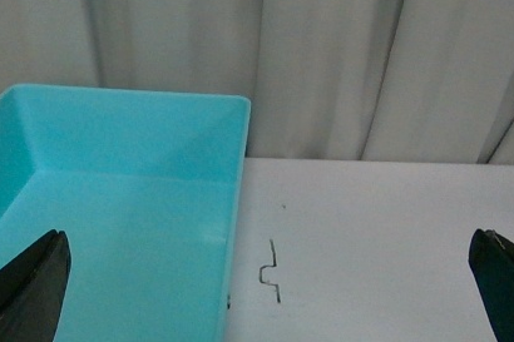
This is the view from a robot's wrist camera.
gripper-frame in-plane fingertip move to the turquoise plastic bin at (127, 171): Left: 0.105 meters, down: 0.237 meters.
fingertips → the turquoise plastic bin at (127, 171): 0.446 meters.
